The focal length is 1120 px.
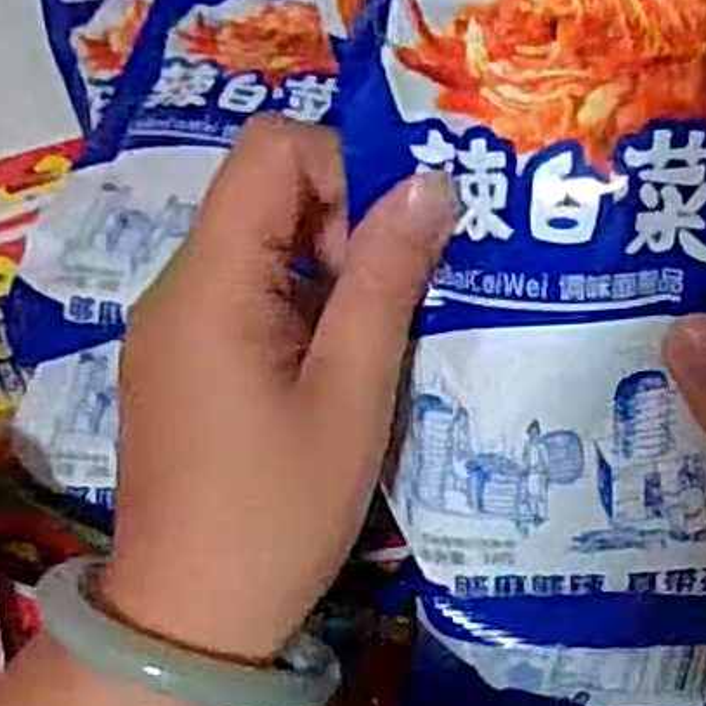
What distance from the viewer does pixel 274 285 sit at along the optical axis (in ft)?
0.860

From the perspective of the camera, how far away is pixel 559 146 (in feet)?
0.847

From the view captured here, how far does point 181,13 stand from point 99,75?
43 millimetres

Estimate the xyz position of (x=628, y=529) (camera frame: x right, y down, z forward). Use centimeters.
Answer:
(7.3, 4.7, 28.8)

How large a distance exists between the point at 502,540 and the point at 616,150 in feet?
0.346

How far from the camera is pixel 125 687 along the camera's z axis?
10.88 inches

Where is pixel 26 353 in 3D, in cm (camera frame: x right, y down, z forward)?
(-11.9, 0.1, 43.9)

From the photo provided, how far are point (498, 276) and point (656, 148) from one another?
0.160ft

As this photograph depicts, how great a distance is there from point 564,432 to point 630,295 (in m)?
0.039

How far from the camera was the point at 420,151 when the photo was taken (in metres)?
0.279

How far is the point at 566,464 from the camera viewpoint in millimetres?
280

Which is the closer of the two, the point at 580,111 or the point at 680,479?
the point at 580,111

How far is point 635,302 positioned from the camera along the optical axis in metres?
0.267

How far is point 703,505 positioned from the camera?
0.285 m

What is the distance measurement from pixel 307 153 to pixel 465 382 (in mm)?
68

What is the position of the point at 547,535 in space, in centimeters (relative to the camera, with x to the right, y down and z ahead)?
(5.1, 4.8, 28.9)

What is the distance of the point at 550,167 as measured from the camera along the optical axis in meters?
0.260

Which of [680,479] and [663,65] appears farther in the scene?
[680,479]

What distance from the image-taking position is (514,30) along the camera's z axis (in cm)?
26.5

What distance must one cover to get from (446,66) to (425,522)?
117 mm
